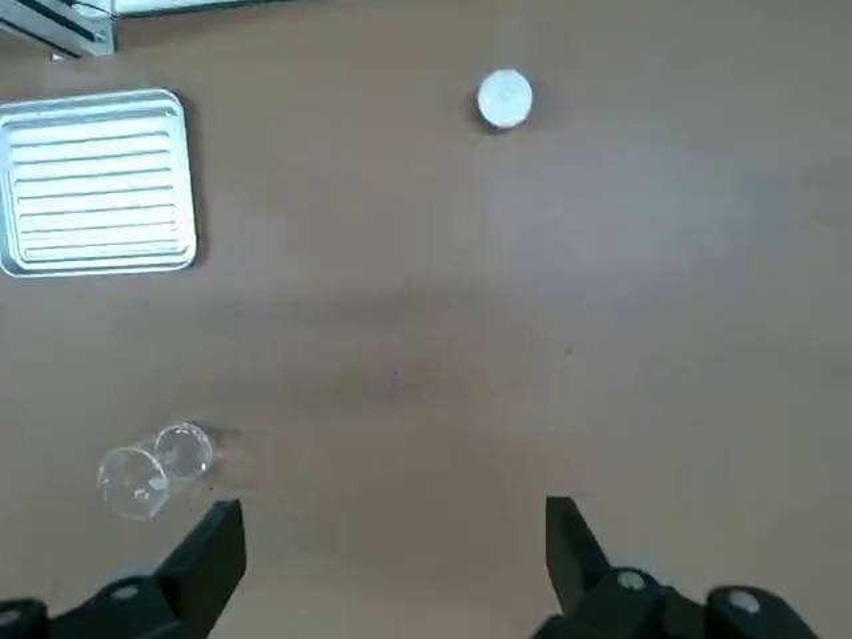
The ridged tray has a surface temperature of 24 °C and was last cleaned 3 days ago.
how do i move the hand so it points straight at the small white round cap at <505, 100>, left/right and up/down
Answer in a sentence. -> The lateral and vertical move bringing the gripper in line with the small white round cap at <505, 100> is 3.2 in right and 8.9 in up.
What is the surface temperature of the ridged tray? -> 24 °C
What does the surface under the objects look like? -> It is a plain, smooth brownish surface with a slight sheen.
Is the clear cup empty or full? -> The clear cup looks empty.
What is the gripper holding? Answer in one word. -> Nothing
